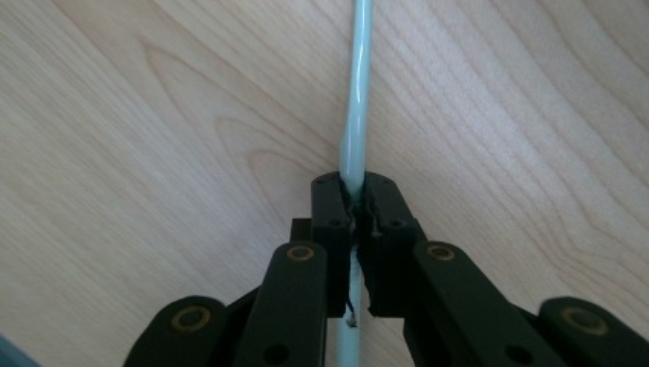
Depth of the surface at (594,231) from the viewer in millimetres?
108

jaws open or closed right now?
Closed on a thin object

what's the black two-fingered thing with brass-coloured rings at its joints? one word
Gripper

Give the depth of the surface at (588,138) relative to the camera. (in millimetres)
101

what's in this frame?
A black two-fingered gripper is pinching a thin, glossy pale blue stick over a light wood-grain surface.

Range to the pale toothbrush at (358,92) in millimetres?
99

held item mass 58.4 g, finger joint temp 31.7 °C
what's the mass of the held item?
58.4 g

